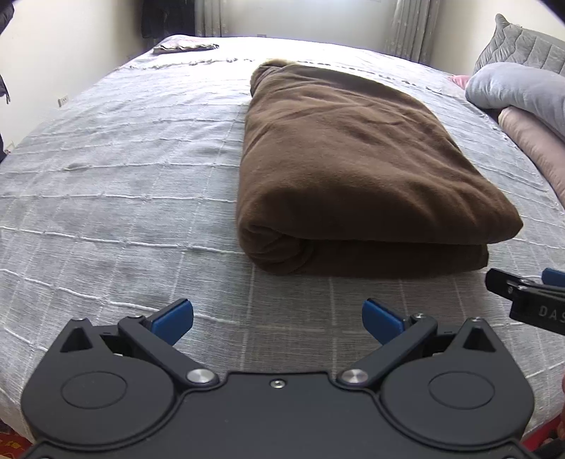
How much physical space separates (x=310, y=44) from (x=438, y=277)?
1.352 metres

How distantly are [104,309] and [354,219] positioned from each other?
0.220 metres

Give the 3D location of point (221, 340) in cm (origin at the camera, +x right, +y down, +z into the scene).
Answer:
(-4.3, 7.8, 18.9)

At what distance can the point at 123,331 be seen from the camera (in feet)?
0.257

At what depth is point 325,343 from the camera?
0.634 ft

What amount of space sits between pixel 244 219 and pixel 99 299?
15.7 cm

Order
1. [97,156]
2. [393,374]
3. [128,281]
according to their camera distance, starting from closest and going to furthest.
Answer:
[393,374] < [128,281] < [97,156]

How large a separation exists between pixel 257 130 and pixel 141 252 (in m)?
0.169

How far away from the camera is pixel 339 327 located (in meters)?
0.202

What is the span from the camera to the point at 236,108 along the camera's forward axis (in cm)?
44.1

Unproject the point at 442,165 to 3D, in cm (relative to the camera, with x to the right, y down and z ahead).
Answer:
(17.1, -7.7, 22.4)

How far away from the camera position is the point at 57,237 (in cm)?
23.1

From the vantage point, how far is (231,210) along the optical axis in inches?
10.95

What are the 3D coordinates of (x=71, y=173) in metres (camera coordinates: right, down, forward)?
(-0.318, -0.102, 0.304)

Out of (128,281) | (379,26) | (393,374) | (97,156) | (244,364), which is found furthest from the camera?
(379,26)

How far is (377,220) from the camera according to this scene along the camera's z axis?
6.81 inches

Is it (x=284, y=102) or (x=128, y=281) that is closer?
(x=128, y=281)

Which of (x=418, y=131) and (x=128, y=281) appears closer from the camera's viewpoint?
(x=128, y=281)

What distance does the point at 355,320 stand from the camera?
0.206 m

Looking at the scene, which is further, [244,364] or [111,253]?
[111,253]

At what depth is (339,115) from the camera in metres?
0.251

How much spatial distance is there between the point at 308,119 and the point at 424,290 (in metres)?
0.204

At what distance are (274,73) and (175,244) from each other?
31.1cm
